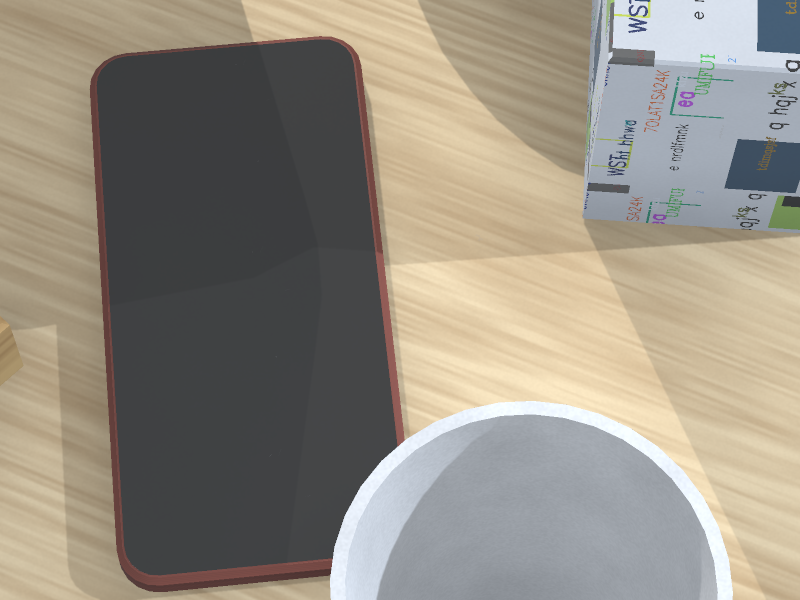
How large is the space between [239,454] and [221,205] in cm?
6.8

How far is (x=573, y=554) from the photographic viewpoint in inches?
20.85

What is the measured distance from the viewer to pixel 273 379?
0.578 metres

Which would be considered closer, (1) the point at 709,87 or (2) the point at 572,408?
(2) the point at 572,408

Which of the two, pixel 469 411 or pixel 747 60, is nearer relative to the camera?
pixel 469 411

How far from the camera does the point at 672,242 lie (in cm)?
60.4

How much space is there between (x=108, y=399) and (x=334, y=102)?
99mm

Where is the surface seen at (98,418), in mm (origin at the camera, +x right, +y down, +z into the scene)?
(-74, 29, 582)

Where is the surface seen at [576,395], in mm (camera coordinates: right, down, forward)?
(44, 24, 586)

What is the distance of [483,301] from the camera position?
1.957ft

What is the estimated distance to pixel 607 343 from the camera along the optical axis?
592mm

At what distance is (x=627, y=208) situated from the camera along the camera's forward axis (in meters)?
0.599

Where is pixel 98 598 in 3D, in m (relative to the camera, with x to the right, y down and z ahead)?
(-0.072, 0.071, 0.562)

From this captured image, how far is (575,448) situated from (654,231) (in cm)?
12.6

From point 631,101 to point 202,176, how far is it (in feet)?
0.385

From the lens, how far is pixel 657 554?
500 millimetres

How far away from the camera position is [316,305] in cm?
58.7

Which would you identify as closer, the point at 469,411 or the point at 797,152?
the point at 469,411

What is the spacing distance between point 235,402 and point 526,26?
0.444 ft

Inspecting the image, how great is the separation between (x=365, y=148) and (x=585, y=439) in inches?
5.67

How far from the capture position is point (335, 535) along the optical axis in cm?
56.1
